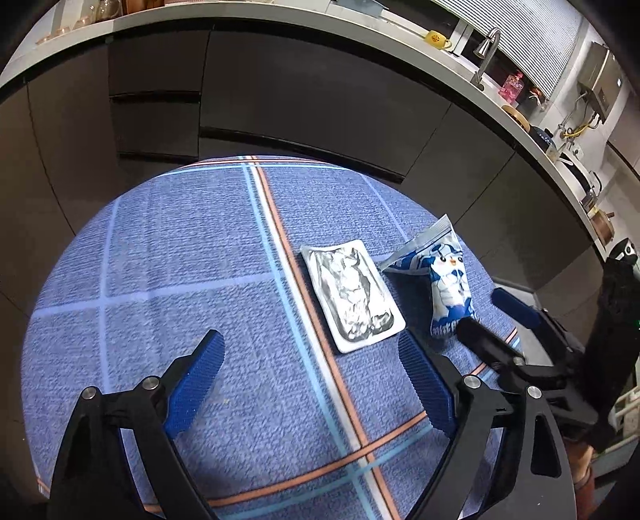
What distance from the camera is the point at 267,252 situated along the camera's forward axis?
21.0 cm

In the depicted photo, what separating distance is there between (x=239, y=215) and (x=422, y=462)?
0.276 meters

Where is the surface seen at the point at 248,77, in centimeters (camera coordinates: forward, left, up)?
(47.6, 17.1, 49.3)

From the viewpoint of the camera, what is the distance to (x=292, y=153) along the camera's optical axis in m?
0.683

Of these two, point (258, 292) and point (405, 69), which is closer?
point (258, 292)

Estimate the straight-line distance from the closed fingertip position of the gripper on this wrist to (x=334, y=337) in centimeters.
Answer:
5.0

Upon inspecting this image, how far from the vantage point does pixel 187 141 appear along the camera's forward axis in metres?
0.618

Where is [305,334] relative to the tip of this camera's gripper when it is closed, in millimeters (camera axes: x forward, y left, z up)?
(49, 6, -14)

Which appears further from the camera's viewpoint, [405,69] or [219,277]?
[405,69]

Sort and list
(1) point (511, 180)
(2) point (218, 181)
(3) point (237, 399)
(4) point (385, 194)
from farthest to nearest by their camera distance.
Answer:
(1) point (511, 180) > (4) point (385, 194) > (2) point (218, 181) > (3) point (237, 399)

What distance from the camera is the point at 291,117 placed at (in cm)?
58.4

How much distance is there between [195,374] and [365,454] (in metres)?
0.136

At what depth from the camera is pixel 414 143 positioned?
62.8 cm

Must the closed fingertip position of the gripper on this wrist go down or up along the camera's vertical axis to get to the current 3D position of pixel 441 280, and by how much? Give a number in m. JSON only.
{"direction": "up", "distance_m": 0.026}

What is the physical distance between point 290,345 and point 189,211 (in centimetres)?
15.4

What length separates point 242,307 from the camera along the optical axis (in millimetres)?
176

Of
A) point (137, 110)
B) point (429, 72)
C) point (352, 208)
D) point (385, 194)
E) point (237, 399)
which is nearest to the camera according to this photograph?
point (237, 399)

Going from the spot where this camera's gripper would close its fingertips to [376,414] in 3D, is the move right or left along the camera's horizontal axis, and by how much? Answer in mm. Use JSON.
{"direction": "right", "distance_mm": 47}

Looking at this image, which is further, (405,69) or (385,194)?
(405,69)

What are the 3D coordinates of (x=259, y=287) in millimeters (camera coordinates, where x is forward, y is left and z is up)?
(189, 43, -15)

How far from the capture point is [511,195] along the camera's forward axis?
0.728m

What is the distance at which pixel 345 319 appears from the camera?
0.606ft

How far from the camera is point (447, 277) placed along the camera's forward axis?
0.585ft

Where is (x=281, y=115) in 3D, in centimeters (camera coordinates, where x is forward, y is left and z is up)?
(57.7, 9.0, 42.1)

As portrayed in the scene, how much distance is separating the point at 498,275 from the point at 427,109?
1.178 m

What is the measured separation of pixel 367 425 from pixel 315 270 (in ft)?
0.425

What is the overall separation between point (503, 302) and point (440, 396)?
174 mm
